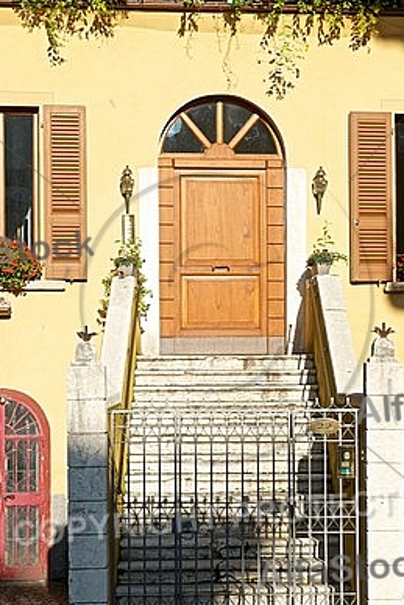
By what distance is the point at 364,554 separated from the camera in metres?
12.4

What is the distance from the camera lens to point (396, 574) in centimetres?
1207

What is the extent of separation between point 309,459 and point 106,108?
513cm

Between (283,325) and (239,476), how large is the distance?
10.3 feet

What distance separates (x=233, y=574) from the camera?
13132 mm

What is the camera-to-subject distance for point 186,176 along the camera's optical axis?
16.8 metres

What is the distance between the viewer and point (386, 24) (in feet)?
55.1

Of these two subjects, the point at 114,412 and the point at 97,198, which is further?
the point at 97,198

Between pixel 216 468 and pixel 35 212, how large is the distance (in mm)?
3884

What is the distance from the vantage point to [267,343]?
1683 centimetres

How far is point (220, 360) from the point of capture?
51.5ft

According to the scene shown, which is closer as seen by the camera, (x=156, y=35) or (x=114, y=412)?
(x=114, y=412)

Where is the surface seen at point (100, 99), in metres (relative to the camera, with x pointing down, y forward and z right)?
(-2.16, 16.57, -1.08)

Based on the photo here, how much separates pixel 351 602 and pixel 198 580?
4.22 ft

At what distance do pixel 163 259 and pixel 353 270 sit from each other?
2.05 metres

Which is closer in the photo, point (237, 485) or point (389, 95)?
point (237, 485)

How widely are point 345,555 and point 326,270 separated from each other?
3843 mm

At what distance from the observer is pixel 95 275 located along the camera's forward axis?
16.4 metres

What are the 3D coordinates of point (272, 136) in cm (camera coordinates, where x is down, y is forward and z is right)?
(-181, 1693, 76)

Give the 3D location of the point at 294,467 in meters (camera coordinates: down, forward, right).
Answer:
(1.34, 12.58, 0.75)

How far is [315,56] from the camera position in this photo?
16.8m
